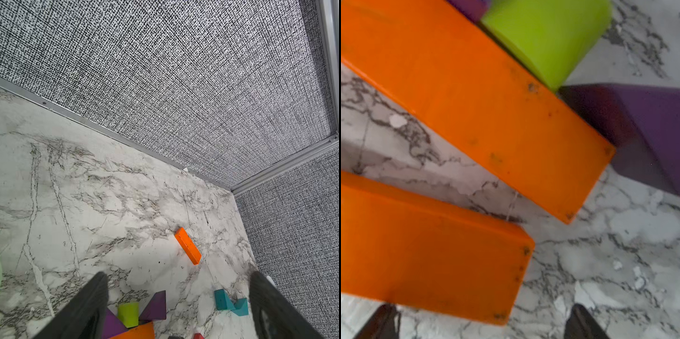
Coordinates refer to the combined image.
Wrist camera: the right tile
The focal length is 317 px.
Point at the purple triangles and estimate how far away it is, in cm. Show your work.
Pixel: (673, 128)
Edges: (656, 188), (664, 86)
Span in the image = √((664 - 656)² + (188 - 86)²) = 102 px
Real span ≈ 2.9 cm
Distance = focal length · real span / span in the image = 317 · 2.9 / 102 = 9.0 cm
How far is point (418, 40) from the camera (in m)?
0.08
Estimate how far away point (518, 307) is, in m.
0.12
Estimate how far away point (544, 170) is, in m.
0.10
